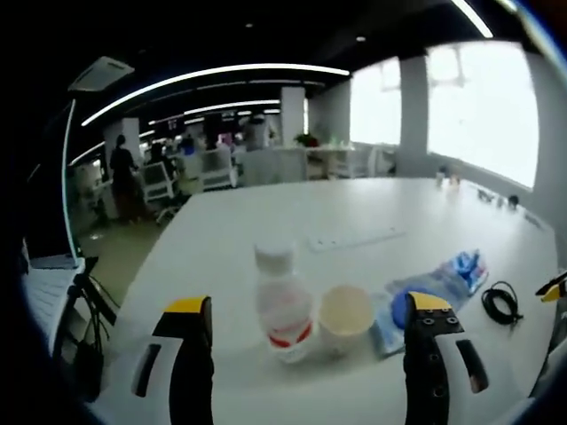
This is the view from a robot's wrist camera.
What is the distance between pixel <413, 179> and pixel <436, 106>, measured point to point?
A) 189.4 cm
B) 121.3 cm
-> A
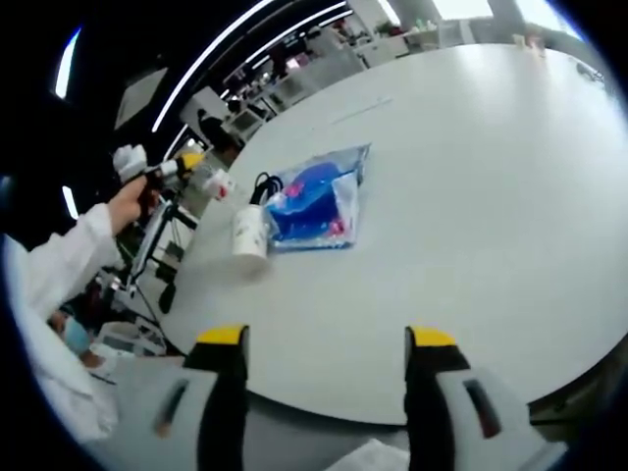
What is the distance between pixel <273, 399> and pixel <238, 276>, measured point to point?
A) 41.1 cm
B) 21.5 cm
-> B
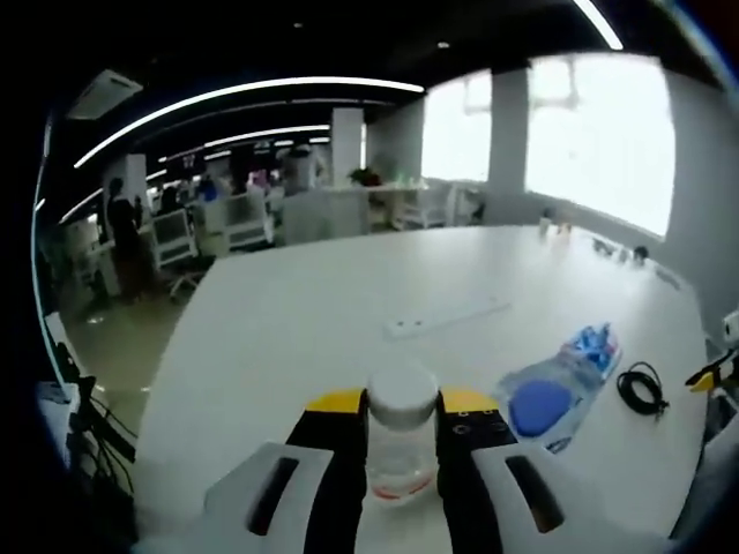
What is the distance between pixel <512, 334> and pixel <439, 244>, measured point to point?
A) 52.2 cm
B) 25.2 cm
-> A
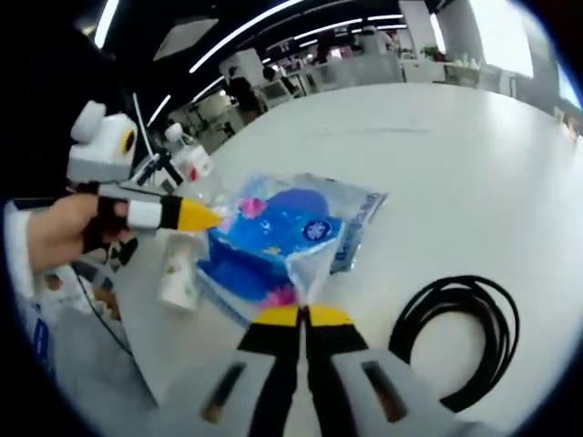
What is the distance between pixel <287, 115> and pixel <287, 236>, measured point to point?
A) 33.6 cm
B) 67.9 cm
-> B
